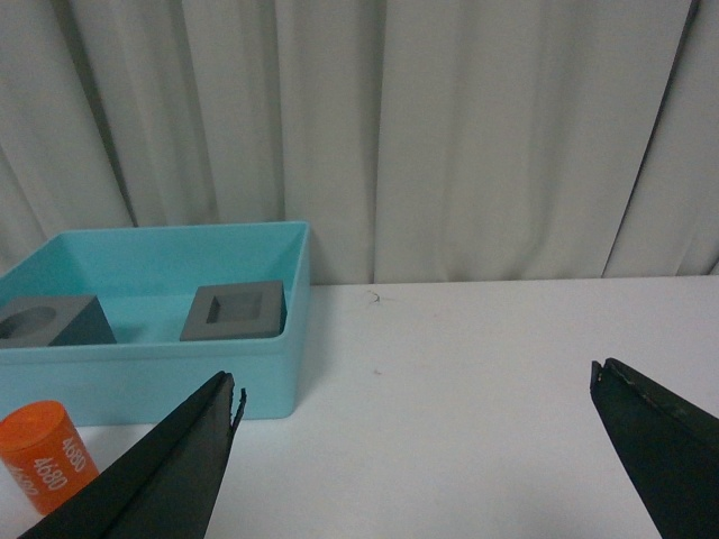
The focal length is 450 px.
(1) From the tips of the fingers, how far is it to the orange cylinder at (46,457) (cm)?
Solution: Looks like 33.5 cm.
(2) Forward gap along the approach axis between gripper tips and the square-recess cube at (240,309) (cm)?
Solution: Roughly 30.4 cm ahead of the tips.
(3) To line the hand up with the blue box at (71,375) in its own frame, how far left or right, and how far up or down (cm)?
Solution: To center the blue box at (71,375) on the tool axis, the gripper moves 25.5 cm left and 19.4 cm down.
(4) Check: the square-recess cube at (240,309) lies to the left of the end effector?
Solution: Yes.
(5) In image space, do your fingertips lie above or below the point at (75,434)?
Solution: In the picture, the fingertips are above the point at (75,434).
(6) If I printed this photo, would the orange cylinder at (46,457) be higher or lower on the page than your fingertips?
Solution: The orange cylinder at (46,457) is lower in the photo.
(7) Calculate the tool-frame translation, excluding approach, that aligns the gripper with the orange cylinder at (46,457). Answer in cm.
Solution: In the end effector's frame, pointing the fingers straight at the orange cylinder at (46,457) calls for a shift of 23.2 cm left and 20.2 cm down.
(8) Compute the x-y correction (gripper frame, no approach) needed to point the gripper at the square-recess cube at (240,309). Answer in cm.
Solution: It's 13.2 cm left and 19.1 cm down in the gripper's frame.
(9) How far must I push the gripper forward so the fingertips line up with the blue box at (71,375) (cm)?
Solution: About 20.7 cm along the axis.
